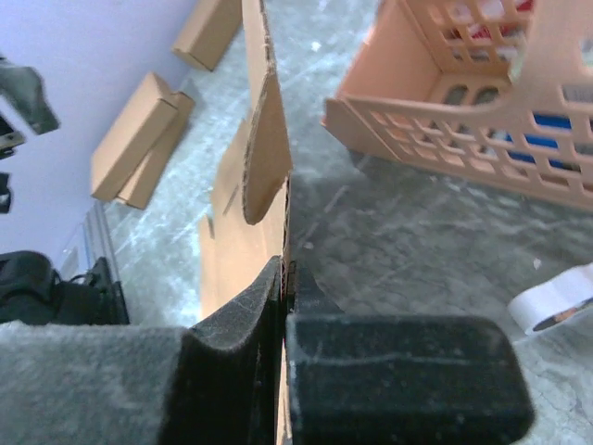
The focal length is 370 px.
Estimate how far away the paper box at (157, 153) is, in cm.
60.5
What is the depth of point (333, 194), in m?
0.336
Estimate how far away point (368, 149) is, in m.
0.315
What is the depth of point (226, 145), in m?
0.495
